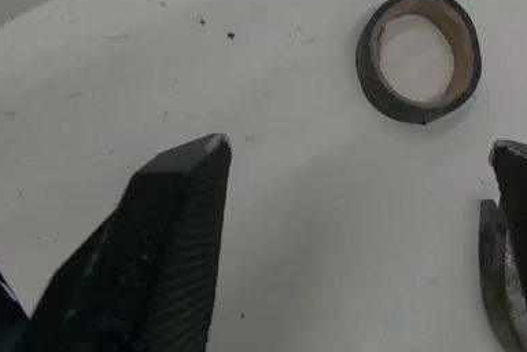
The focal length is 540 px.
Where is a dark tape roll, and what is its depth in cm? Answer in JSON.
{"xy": [430, 4], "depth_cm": 18.0}
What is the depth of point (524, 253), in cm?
9.2
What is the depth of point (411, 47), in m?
0.183
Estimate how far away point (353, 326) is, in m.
0.159
